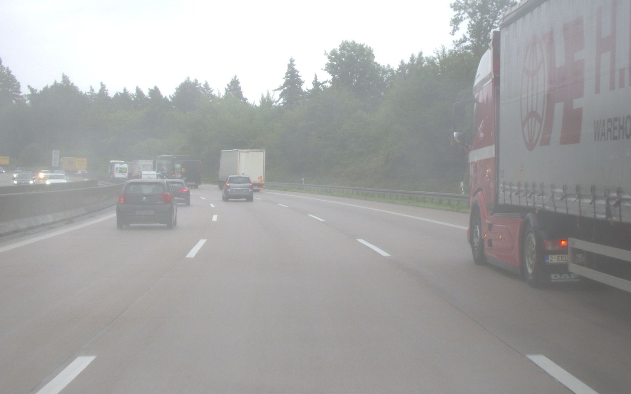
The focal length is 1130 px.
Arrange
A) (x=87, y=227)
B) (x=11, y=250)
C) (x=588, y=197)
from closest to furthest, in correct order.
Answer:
(x=588, y=197), (x=11, y=250), (x=87, y=227)

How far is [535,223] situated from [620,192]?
4.26 meters

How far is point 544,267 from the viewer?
1425 centimetres

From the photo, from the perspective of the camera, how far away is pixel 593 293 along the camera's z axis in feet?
46.1

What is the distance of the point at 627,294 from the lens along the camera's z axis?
45.7 ft

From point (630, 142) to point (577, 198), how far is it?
2644 mm

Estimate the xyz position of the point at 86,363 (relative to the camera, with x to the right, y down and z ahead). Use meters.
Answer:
(-1.84, 1.37, 9.12)

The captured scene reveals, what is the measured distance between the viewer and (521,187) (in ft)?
53.2

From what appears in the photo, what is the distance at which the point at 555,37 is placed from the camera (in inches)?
578

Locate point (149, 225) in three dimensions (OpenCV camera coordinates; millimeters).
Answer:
(-4460, 885, 30585)

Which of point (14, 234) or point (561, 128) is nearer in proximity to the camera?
point (561, 128)

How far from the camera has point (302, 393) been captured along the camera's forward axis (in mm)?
7892

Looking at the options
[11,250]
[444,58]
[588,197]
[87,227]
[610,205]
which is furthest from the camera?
[444,58]

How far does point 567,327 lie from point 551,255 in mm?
3502

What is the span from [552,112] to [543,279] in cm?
214

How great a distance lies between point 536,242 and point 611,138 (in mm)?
3903

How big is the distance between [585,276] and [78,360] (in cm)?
712

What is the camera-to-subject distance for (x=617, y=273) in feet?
45.8

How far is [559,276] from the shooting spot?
46.6ft

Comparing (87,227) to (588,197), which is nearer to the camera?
(588,197)

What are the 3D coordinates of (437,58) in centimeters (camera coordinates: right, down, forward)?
(829, -894, 7518)

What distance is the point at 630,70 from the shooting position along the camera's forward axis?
37.4ft

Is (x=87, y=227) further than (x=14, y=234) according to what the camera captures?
Yes
